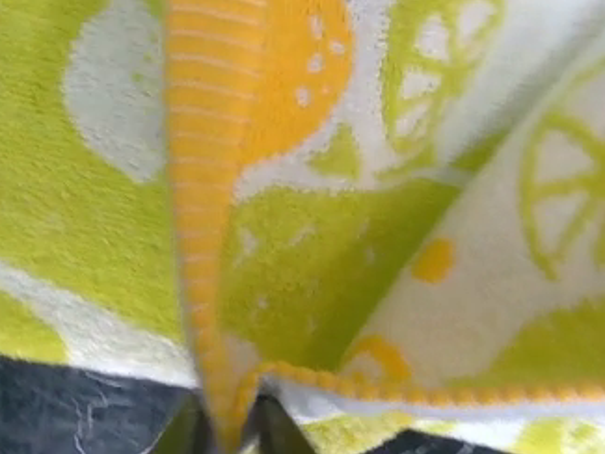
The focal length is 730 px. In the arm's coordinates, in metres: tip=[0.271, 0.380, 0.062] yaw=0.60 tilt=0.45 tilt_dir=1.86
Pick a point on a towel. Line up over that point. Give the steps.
Towel: pixel (354, 146)
Going straight down, the gripper lands at: (231, 415)
Offset right in the picture ≈ 0.035 m
Offset up in the picture ≈ 0.046 m
Picture right, in the arm's axes = (cos(yaw), sin(yaw)) = (cos(0.60), sin(0.60)) = (0.825, 0.565)
Picture up, in the arm's axes = (-sin(yaw), cos(yaw)) = (-0.565, 0.825)
Move = offset right * picture right + offset up * picture up = 0.035 * (0.825, 0.565) + 0.046 * (-0.565, 0.825) = (0.003, 0.058) m
New position = tip + move = (0.271, 0.380) + (0.003, 0.058) = (0.274, 0.438) m
Distance to move = sqrt(0.003^2 + 0.058^2) = 0.058 m
Lined up to begin with (within 0.02 m)? 0.058 >= 0.02, so no
